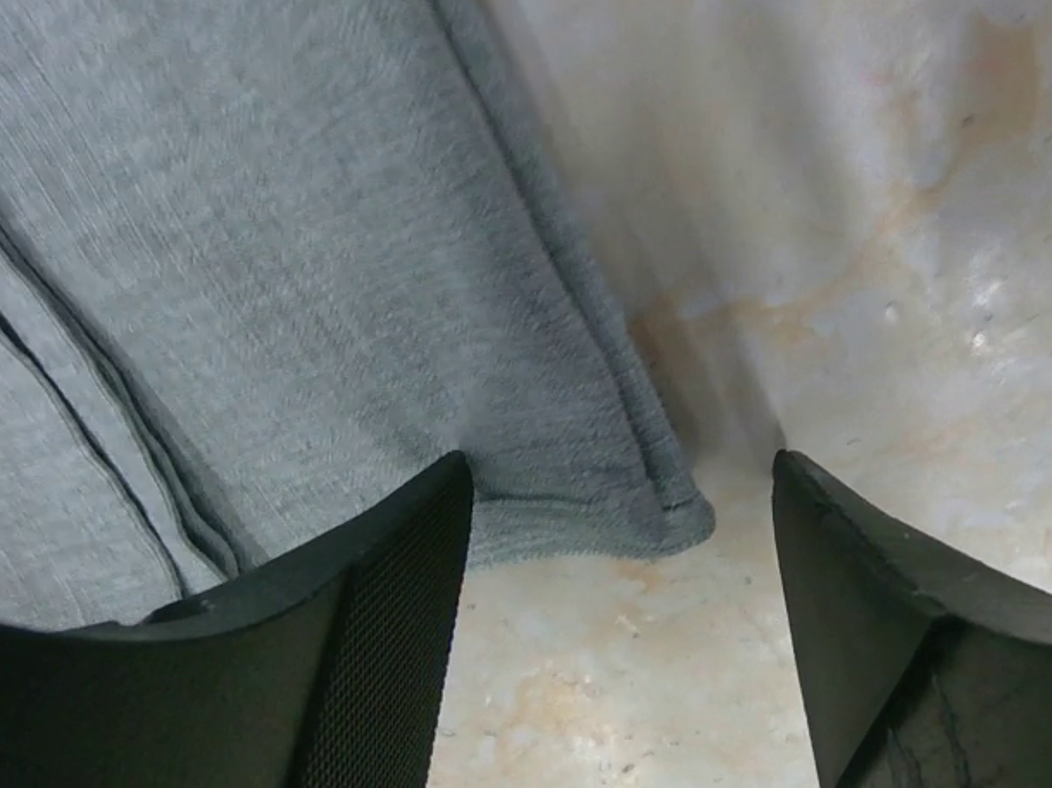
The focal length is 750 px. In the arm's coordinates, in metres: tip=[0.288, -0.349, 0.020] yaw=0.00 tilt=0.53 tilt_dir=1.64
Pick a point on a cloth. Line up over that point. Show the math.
Cloth: pixel (257, 257)
Where the gripper would land: (623, 470)
Offset right in the image ≈ -0.068 m
Offset up in the image ≈ 0.042 m
Image right, in the arm's axes = (cos(yaw), sin(yaw)) = (cos(0.00), sin(0.00)) = (1.000, 0.000)
Image up, in the arm's axes = (-sin(yaw), cos(yaw)) = (0.000, 1.000)
Move = offset right * image right + offset up * image up = -0.068 * (1.000, 0.000) + 0.042 * (0.000, 1.000) = (-0.068, 0.042) m
New position = tip + move = (0.288, -0.349) + (-0.068, 0.042) = (0.220, -0.307) m
Length of the move = sqrt((-0.068)^2 + 0.042^2) = 0.080 m
Lined up to begin with (within 0.02 m)? 0.080 >= 0.02, so no
